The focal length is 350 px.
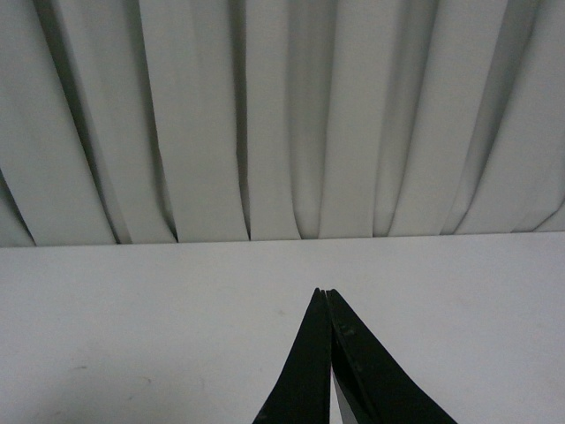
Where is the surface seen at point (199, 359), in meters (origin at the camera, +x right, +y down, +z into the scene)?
(-0.098, 0.169, 0.412)

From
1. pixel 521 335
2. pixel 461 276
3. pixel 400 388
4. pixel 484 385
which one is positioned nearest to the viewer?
pixel 400 388

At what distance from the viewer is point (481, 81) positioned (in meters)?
0.47

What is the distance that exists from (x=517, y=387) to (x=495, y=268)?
21.7cm

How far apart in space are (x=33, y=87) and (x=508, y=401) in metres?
0.68

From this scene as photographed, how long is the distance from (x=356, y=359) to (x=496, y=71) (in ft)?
1.81

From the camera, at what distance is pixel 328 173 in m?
0.54

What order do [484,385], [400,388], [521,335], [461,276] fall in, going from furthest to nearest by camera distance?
[461,276] → [521,335] → [484,385] → [400,388]

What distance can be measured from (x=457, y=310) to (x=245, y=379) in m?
0.30

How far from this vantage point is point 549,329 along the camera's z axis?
45.5 cm

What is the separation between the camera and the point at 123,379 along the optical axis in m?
0.39

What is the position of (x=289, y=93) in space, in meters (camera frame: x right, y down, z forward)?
(0.008, -0.165, 0.471)

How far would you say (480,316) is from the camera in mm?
474

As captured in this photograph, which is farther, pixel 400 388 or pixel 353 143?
pixel 353 143

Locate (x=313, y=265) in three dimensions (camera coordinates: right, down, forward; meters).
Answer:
(0.050, 0.079, 0.565)

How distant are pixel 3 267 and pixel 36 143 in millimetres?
221

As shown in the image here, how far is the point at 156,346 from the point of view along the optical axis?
42.9 cm

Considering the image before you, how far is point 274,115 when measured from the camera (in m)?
0.47

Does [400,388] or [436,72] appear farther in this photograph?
[436,72]

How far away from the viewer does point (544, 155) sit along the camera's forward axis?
1.763 feet

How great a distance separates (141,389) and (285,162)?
33.9 centimetres

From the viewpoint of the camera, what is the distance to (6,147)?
50.0 centimetres

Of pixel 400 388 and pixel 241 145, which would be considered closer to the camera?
pixel 400 388
